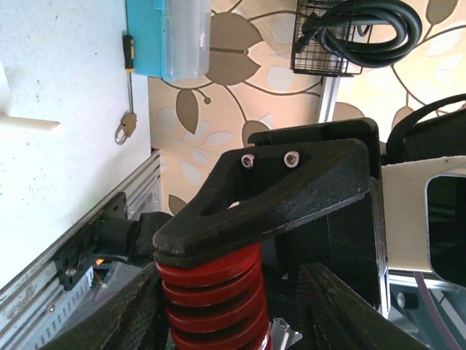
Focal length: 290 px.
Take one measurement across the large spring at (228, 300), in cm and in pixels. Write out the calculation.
True size ≈ 2.9 cm
Endpoints: (166, 309), (265, 296)
Apparent size = √((265 − 166)² + (309 − 296)²) = 100 px
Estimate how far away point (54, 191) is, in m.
0.374
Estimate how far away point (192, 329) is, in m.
0.079
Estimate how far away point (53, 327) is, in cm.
40.0
